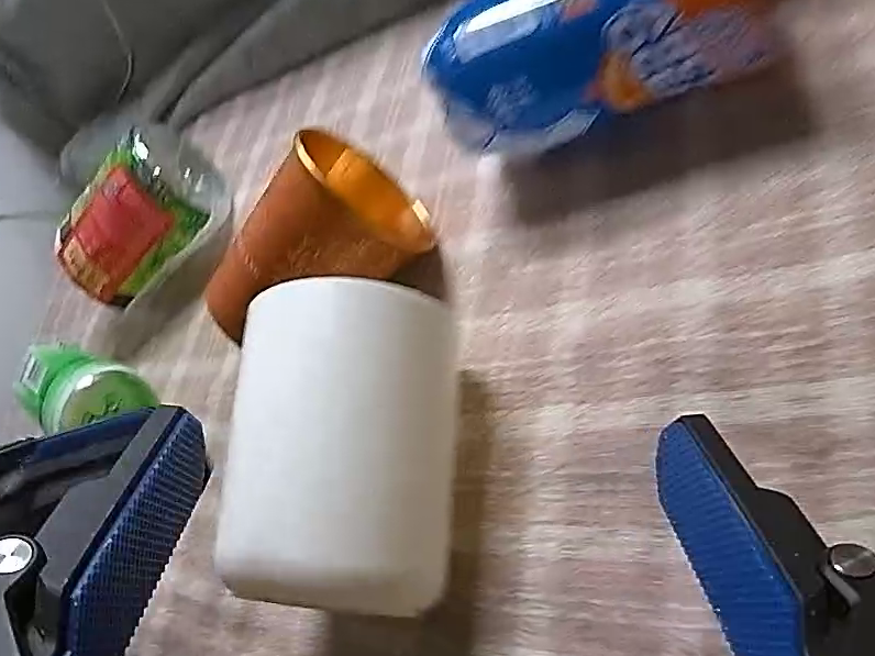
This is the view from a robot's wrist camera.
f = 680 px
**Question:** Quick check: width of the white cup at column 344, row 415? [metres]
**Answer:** about 0.069 meters

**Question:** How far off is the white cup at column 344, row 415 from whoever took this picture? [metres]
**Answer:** about 0.188 meters

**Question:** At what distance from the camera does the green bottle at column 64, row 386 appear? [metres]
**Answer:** about 0.309 meters

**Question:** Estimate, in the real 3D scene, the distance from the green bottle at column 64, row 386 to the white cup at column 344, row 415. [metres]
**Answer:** about 0.205 meters

